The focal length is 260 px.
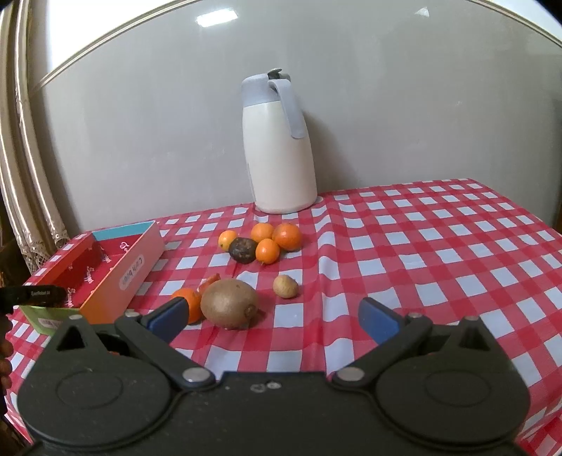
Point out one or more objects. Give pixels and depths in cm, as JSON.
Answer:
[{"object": "kiwi", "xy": [230, 303], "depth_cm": 23.6}]

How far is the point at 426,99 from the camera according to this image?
0.475 metres

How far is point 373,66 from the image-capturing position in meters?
0.459

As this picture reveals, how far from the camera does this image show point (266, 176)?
0.462 metres

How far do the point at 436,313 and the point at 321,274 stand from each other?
0.134 m

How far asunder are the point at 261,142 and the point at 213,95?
0.214 metres

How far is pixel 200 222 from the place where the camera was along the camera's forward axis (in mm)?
530

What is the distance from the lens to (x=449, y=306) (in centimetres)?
21.3

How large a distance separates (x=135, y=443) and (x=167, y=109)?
0.655 meters

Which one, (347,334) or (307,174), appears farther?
(307,174)

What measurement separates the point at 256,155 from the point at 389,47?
0.408m

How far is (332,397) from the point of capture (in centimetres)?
4.9

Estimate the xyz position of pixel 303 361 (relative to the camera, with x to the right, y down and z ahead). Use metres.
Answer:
(0.025, 0.103, 0.200)

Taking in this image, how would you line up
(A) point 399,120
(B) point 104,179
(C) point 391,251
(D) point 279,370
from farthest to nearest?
(B) point 104,179, (A) point 399,120, (C) point 391,251, (D) point 279,370

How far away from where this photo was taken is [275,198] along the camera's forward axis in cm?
47.5

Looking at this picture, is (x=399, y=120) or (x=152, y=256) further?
(x=399, y=120)

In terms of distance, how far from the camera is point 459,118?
1.575 feet

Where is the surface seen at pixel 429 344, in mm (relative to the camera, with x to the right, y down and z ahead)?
(54, 37, 74)
